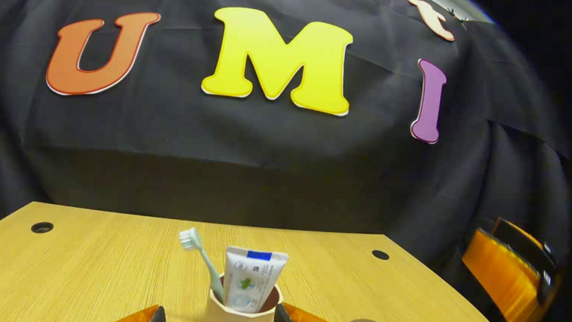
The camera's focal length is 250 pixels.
Query: What distance separates point 189,44 from the camera? No need to be exact.
Result: about 46cm
Query: How far from the camera would you say point 297,41 is? No need to be exact.
Result: about 51cm
Query: what's the real distance point 219,233 to point 297,41
No need to be exact.
Result: about 53cm
Query: How far is point 281,81 away from point 189,44? No need to be exact.
Result: about 22cm
Query: point 281,81 vs point 72,304, which is further away
Result: point 281,81
Query: Point 182,233 is how far from point 377,82? No need to be exact.
Result: about 60cm
